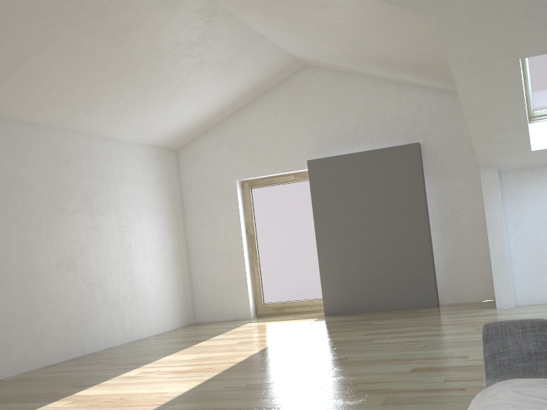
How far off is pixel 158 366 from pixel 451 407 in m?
3.57

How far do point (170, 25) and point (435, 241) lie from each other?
15.1ft

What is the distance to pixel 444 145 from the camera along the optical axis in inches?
368

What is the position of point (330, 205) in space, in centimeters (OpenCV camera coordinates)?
(81, 1, 960)

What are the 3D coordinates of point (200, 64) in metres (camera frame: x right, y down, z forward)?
(-0.90, -1.74, 8.49)

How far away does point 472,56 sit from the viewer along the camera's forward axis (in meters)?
6.20

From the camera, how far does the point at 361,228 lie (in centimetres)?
943

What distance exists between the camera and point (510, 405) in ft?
4.87

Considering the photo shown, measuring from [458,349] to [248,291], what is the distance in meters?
5.21

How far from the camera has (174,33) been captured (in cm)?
751

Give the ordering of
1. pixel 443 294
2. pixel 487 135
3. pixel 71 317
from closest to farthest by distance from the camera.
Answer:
1. pixel 487 135
2. pixel 71 317
3. pixel 443 294

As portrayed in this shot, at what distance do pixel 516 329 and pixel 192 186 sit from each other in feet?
29.7

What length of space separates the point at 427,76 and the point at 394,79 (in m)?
0.96

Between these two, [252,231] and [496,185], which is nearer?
[496,185]

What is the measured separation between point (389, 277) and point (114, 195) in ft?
12.8

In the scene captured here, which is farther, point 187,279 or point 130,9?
point 187,279

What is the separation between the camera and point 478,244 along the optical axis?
30.0ft

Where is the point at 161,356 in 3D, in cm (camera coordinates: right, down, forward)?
(-121, 163, 727)

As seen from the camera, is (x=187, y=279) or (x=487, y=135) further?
(x=187, y=279)

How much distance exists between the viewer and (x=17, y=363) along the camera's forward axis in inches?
282

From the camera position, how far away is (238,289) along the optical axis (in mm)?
10452

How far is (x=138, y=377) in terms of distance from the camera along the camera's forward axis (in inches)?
237

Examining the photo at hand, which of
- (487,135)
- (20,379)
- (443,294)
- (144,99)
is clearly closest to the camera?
(20,379)
